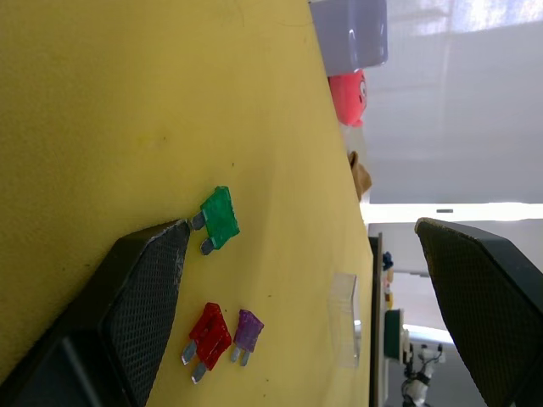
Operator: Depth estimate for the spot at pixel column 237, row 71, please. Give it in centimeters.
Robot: 14.6 cm
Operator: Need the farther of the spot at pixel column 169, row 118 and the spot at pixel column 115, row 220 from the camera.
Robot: The spot at pixel column 169, row 118
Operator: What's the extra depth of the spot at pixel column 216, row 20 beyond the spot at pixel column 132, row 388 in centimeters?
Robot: 6.7 cm
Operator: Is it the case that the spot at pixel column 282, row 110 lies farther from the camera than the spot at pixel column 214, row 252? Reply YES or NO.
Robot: YES
